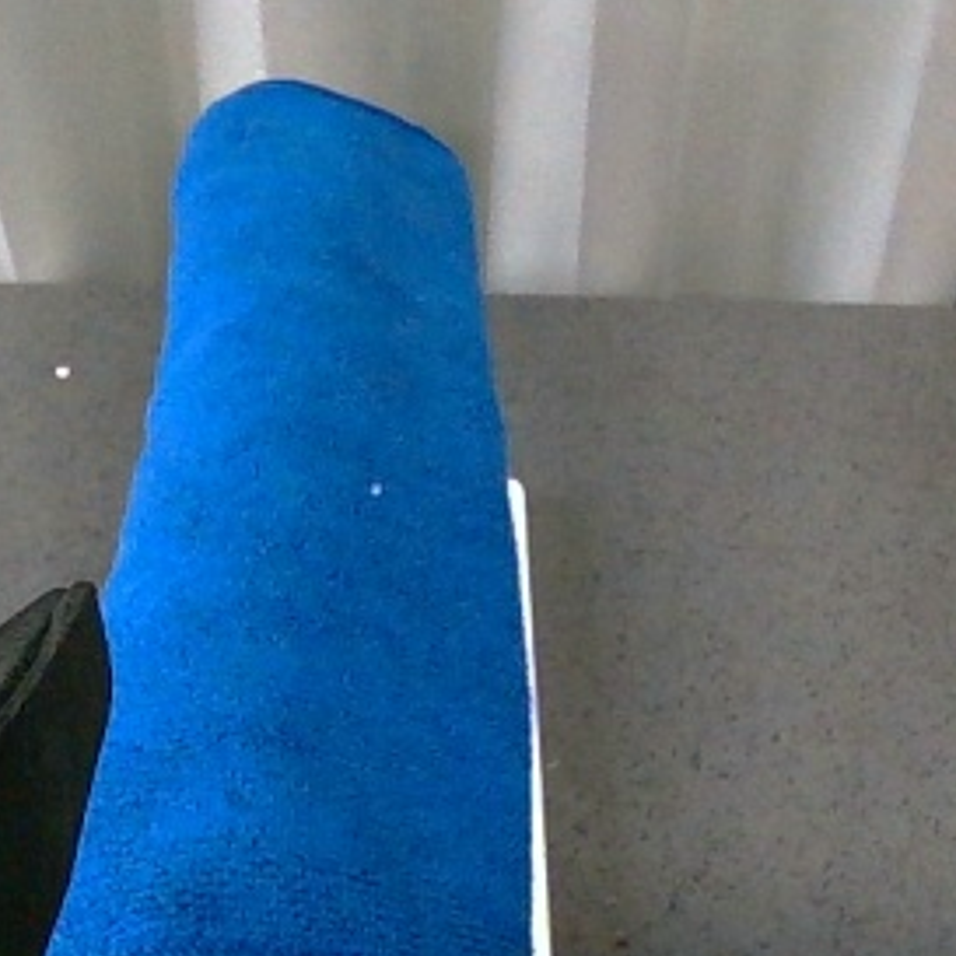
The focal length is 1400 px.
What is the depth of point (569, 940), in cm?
39.7
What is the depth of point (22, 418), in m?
0.609
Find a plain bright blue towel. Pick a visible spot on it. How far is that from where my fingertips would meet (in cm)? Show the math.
Where the fingertips would meet: pixel (653, 648), depth ≈ 10.2 cm
Plain bright blue towel: pixel (309, 803), depth ≈ 27.6 cm
Forward = object depth - fingertip depth = 27.6 - 10.2 = 17.4 cm
Right of the fingertips ≈ -5.3 cm
Down from the fingertips ≈ 6.8 cm
Distance = √(forward² + right² + down²) = √(17.4² + (-5.3)² + 6.8²) = 19.4 cm
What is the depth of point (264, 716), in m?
0.291
